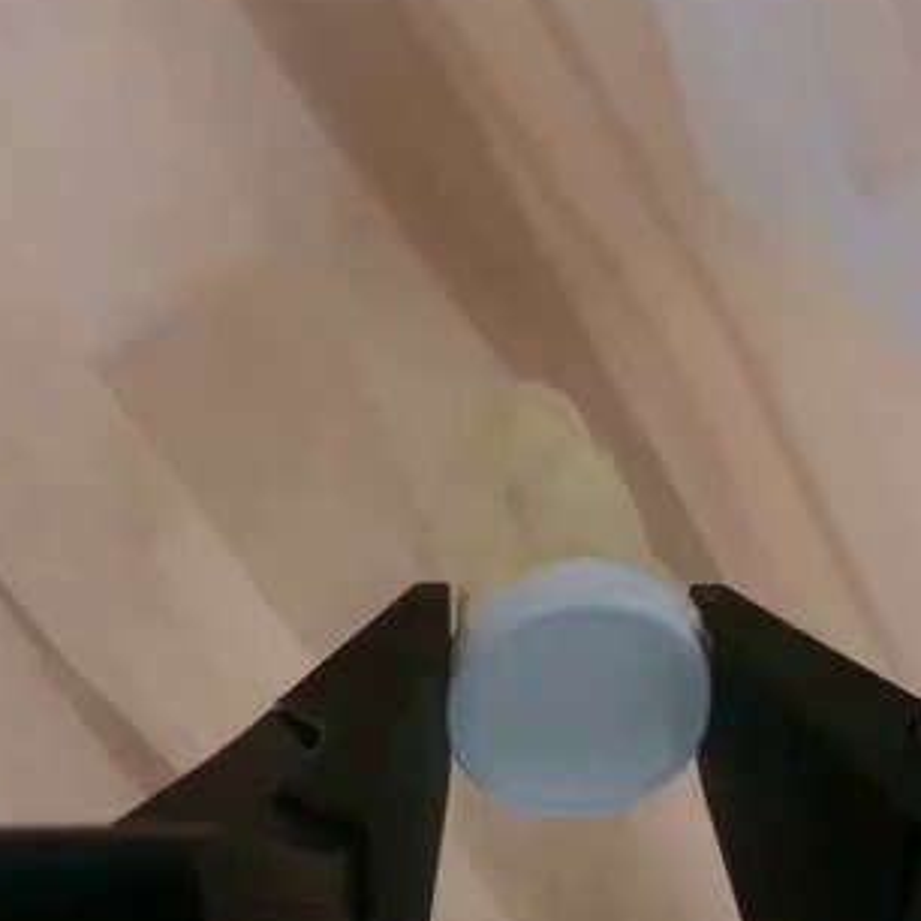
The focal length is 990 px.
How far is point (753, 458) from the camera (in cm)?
23.2
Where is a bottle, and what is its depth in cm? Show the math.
Location: (573, 687)
Opposite edges: (461, 591), (698, 614)
Apparent size = √((698 − 461)² + (614 − 591)²) = 238 px
Real size ≈ 2.4 cm
Distance from the camera = focal length × real size ÷ apparent size = 990 × 2.4 ÷ 238 = 10.0 cm
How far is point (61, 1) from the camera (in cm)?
18.6
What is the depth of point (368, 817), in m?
0.062
